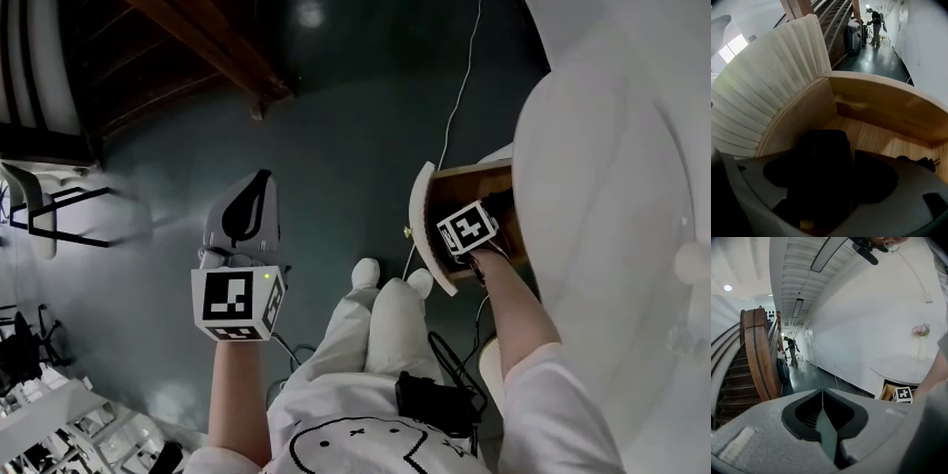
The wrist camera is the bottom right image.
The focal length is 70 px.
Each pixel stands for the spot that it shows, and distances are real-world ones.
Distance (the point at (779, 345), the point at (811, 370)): 1.53 m.
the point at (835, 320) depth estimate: 1.47 m.
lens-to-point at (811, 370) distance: 2.77 m.
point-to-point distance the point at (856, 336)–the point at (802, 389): 1.60 m.
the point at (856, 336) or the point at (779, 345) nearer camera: The point at (856, 336).
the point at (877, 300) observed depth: 0.69 m.
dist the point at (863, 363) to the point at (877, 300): 0.97 m.
